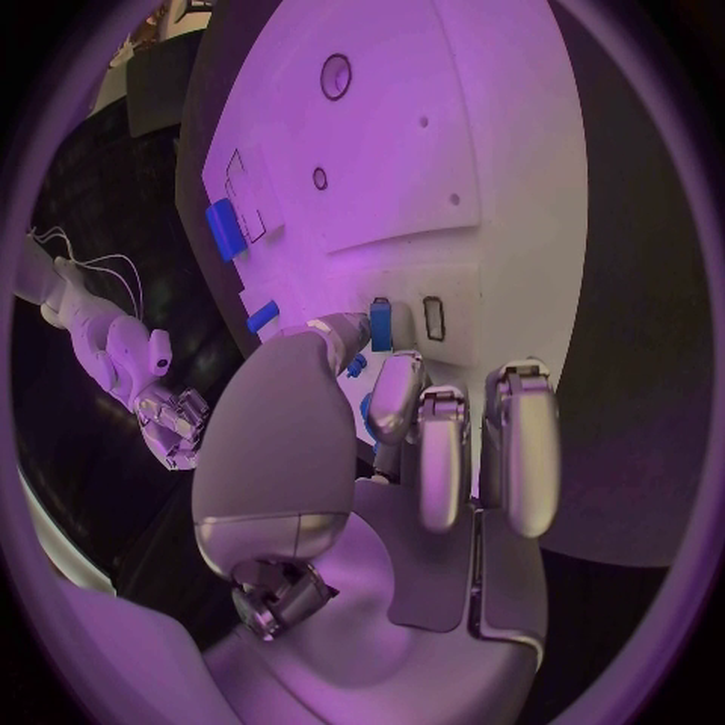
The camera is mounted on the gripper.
Between the spot at pixel (307,221) and the spot at pixel (355,206), which is further from where the shot was taken? Reply in plain English.
Seen from the camera, of the spot at pixel (355,206) and the spot at pixel (307,221) the further one is the spot at pixel (307,221).

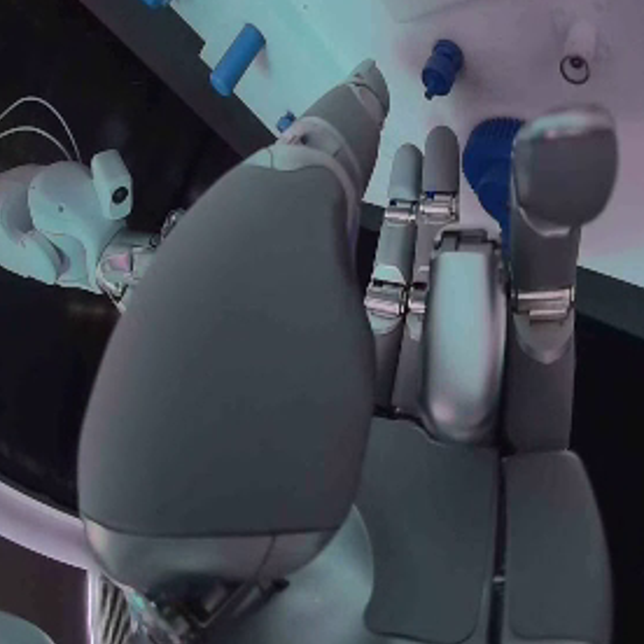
Between the spot at pixel (225,61) and the spot at pixel (218,57), which is further from where the shot was taken? Reply in plain English.
Seen from the camera, of the spot at pixel (218,57) and the spot at pixel (225,61) the further one is the spot at pixel (218,57).

